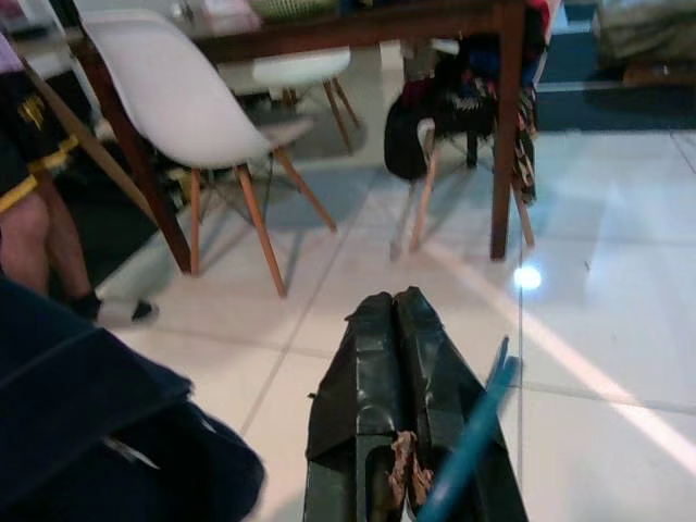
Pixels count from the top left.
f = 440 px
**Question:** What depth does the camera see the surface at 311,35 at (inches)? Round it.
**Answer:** about 37 inches

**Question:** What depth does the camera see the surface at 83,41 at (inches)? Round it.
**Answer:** about 38 inches

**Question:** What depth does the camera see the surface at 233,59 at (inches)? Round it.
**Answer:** about 39 inches

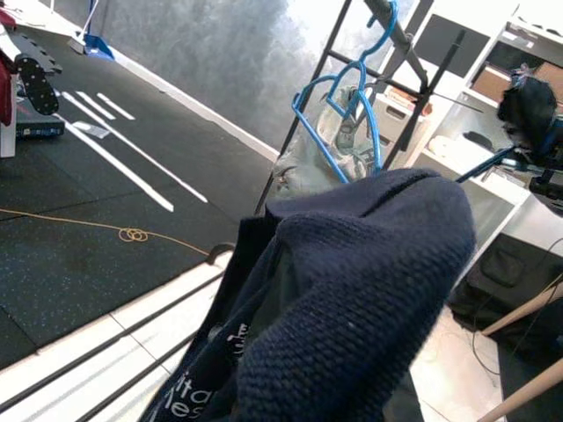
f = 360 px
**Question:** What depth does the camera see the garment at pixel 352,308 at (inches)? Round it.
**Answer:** about 3 inches

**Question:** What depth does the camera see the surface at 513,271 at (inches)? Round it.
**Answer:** about 63 inches

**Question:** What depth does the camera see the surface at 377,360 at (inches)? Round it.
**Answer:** about 3 inches

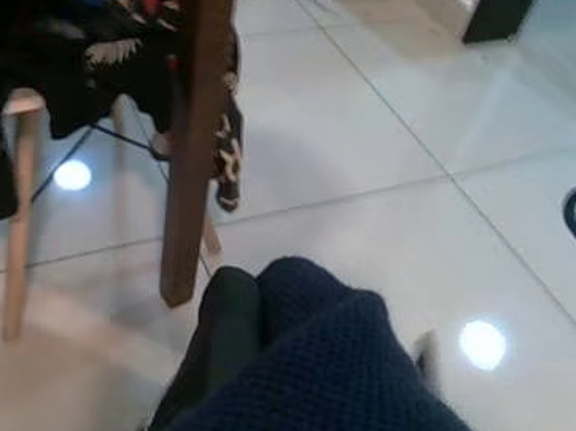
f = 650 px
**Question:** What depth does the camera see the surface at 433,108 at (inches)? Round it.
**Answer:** about 55 inches

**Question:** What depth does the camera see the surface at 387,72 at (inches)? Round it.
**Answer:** about 57 inches

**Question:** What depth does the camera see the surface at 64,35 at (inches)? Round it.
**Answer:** about 24 inches

